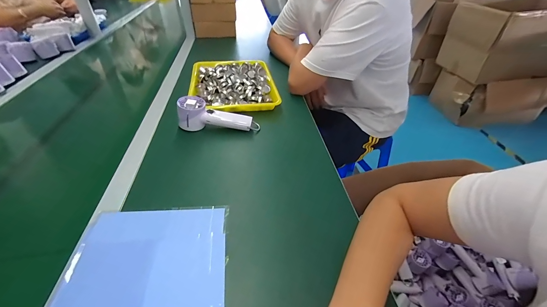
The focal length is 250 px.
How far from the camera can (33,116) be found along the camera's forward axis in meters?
1.971

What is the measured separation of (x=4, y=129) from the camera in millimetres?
1801

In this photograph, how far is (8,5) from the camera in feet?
4.157

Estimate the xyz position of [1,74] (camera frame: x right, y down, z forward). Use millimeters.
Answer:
(-797, -233, 734)

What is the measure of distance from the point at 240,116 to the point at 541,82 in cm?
228.0

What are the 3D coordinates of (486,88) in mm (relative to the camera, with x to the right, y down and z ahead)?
(1554, -476, 1827)

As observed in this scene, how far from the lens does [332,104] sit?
926 millimetres

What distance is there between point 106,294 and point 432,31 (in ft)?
8.497

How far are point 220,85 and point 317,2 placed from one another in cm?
40.9

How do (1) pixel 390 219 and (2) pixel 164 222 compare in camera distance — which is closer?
(1) pixel 390 219

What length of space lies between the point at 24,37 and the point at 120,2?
1293 millimetres

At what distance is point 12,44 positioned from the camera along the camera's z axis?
0.858 metres

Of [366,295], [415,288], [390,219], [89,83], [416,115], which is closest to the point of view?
[366,295]

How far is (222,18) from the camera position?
1169mm

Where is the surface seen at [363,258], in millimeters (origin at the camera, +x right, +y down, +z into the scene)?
(116, 136, 323)

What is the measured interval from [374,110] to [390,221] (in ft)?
2.070

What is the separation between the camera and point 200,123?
0.599 m

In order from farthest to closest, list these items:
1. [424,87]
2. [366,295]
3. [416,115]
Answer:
[424,87] → [416,115] → [366,295]

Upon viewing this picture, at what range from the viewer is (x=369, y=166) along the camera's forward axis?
1288 mm

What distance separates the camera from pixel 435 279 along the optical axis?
0.906m

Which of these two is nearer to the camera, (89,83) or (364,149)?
(364,149)

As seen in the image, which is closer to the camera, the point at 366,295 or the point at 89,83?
the point at 366,295

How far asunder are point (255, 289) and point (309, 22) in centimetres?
85.7
